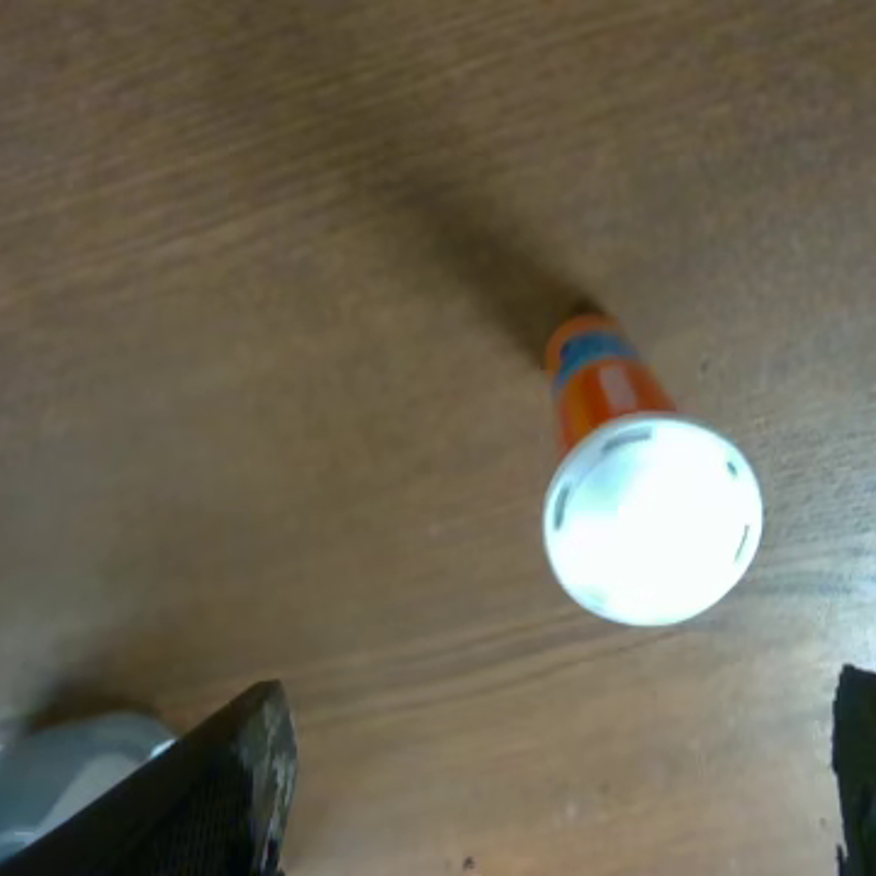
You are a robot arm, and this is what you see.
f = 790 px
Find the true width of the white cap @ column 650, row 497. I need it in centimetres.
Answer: 3.4
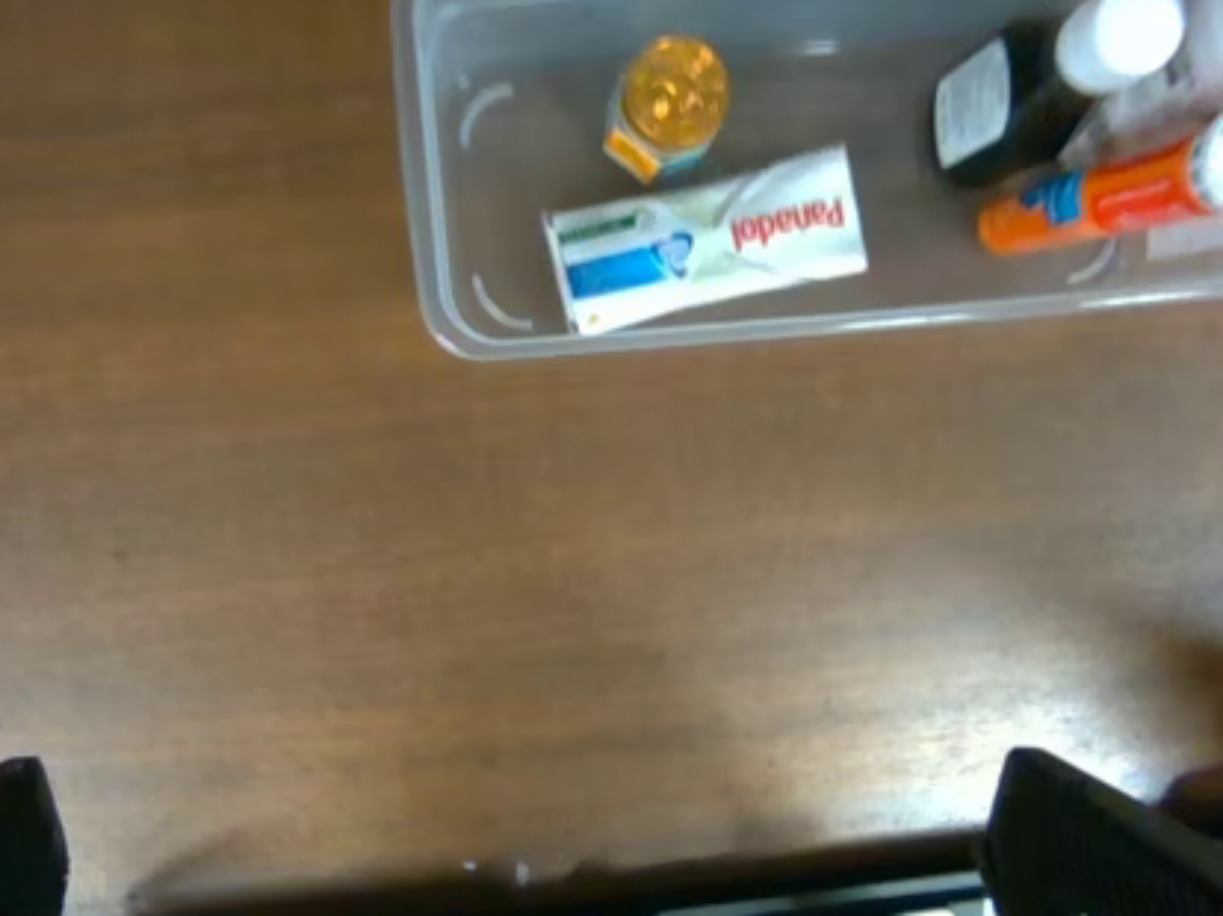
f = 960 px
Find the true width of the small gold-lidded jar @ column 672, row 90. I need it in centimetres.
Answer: 3.8
